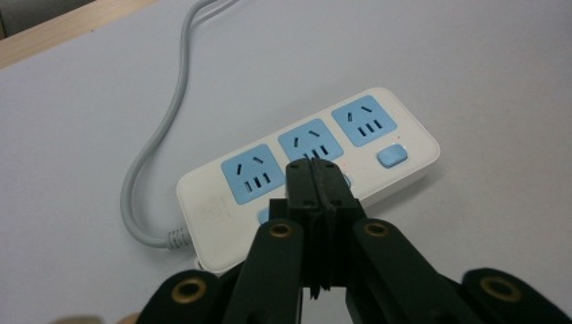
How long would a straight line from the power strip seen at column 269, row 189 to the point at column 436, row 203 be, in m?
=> about 0.118 metres
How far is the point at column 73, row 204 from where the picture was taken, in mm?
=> about 222 millimetres
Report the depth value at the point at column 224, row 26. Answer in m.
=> about 0.312 metres
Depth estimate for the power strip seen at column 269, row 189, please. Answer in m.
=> about 0.185 metres
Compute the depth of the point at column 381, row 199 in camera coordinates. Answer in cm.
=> about 19.3 centimetres
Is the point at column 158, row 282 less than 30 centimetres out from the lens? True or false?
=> true
